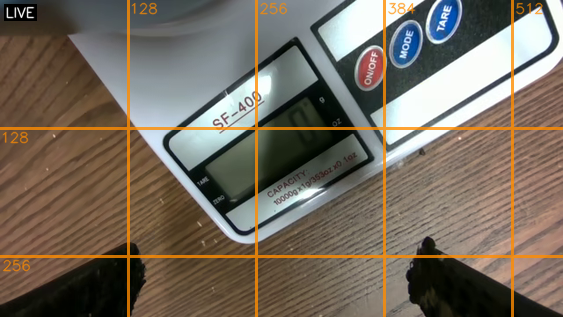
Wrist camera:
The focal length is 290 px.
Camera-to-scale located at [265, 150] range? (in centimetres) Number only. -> 11.6
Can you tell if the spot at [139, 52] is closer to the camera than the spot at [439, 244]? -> Yes.
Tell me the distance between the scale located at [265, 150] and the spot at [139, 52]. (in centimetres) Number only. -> 6.1
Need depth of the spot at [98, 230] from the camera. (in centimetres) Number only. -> 15.6
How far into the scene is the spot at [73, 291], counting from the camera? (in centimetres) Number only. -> 6.6
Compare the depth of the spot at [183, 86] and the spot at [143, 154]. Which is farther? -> spot at [143, 154]
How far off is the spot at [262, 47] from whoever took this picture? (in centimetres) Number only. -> 10.4
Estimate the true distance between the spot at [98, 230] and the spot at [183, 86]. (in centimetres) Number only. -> 10.3
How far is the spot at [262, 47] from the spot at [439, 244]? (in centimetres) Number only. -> 12.0
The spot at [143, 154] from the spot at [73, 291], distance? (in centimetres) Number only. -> 8.7
